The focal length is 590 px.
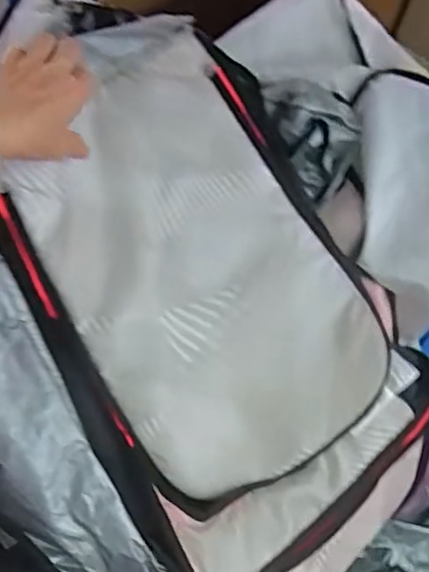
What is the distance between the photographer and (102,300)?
59.9cm

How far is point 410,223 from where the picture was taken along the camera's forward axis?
71.9cm

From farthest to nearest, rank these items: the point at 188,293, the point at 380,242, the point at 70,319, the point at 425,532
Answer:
the point at 425,532 > the point at 380,242 > the point at 188,293 > the point at 70,319

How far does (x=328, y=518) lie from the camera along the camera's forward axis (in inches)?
25.38

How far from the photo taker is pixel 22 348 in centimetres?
52.8

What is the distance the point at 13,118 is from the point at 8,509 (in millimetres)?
337

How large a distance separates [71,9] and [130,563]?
731 millimetres

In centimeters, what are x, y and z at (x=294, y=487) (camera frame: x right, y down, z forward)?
(9.1, 22.8, 64.8)

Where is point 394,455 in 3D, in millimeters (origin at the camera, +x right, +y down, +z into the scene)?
(207, 198, 674)

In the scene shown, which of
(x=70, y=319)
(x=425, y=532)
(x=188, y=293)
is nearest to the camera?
(x=70, y=319)

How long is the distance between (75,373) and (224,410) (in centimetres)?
17.2

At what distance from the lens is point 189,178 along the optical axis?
0.660 metres

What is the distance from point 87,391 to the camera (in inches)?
22.23

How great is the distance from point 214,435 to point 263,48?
0.491 m

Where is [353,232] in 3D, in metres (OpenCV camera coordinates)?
(0.158, -0.055, 0.721)

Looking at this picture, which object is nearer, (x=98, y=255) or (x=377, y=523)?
(x=98, y=255)

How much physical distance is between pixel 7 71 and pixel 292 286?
346 millimetres

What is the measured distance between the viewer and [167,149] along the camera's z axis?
25.74 inches

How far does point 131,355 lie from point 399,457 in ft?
1.093

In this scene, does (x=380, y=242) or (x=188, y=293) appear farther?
(x=380, y=242)

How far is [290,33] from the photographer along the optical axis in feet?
2.634

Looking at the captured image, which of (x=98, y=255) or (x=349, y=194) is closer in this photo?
(x=98, y=255)

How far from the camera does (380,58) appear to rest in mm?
804
